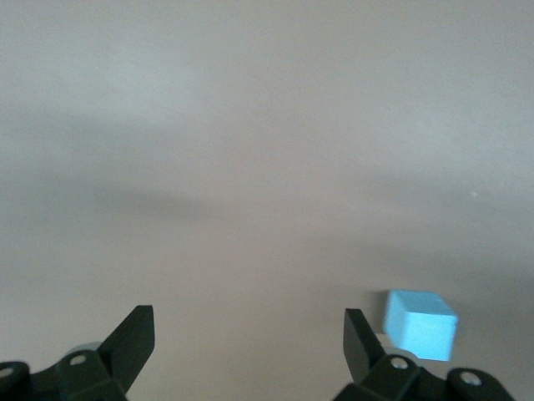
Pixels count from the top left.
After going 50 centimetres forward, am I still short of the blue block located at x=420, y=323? Nope.
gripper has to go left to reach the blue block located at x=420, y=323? Nope.
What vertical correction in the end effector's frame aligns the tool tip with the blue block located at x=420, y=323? Down: 9.4 centimetres.
